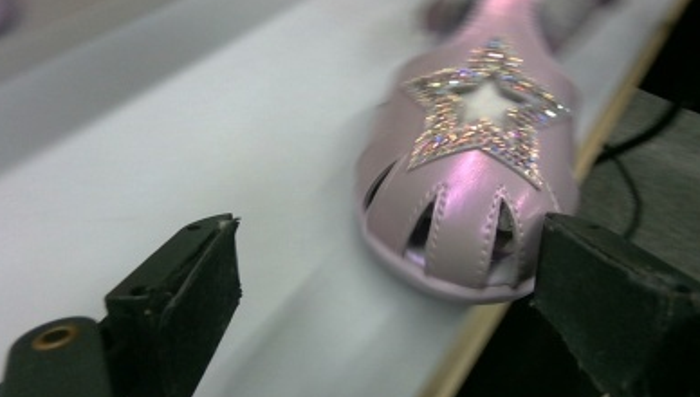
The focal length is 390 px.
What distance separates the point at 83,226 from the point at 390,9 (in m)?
0.185

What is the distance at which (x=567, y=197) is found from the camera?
94 mm

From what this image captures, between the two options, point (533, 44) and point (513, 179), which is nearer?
point (513, 179)

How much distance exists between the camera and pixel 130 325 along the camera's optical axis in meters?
0.062

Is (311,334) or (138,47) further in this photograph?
(138,47)

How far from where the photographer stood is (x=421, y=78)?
0.122 meters

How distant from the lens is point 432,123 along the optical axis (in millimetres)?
114

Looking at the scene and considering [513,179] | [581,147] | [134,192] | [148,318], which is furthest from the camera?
[581,147]

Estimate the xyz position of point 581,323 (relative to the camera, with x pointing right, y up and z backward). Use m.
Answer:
(0.046, -0.025, -0.076)

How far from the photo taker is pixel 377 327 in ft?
0.400

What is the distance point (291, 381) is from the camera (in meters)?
0.112

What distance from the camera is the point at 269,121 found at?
169mm

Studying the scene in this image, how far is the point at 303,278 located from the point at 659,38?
9.82 inches

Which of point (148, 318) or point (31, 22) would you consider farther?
point (31, 22)

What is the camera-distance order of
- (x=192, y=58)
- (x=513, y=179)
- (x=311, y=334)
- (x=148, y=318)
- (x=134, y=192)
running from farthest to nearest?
(x=192, y=58) > (x=134, y=192) > (x=311, y=334) > (x=513, y=179) > (x=148, y=318)

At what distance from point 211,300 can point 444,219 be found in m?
0.061

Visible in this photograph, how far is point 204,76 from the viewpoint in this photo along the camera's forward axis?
0.183 meters

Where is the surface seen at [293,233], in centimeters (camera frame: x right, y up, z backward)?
(-2.0, -1.2, -13.9)

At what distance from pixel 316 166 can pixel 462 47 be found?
0.226ft

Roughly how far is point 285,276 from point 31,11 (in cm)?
18.5

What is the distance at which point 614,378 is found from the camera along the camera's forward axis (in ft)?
0.224

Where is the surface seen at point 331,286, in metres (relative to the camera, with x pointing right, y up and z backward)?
(-0.006, -0.029, -0.129)

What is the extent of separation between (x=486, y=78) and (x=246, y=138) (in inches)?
3.80
